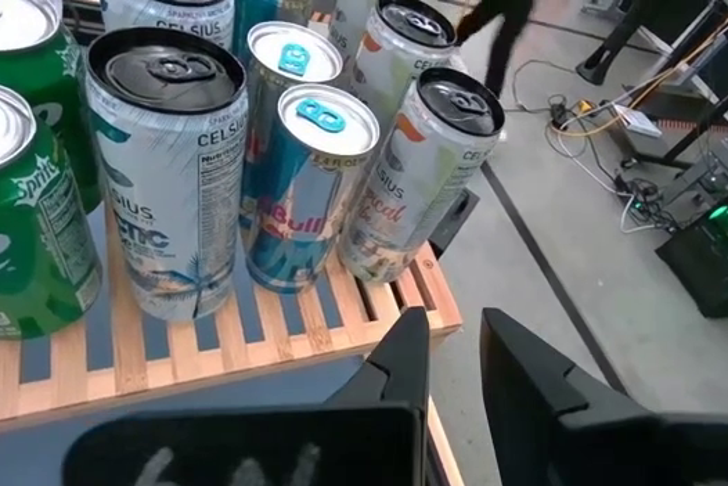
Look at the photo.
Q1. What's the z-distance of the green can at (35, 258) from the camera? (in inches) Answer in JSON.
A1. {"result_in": 7.3}

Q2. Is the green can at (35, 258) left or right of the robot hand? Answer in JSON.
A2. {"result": "left"}

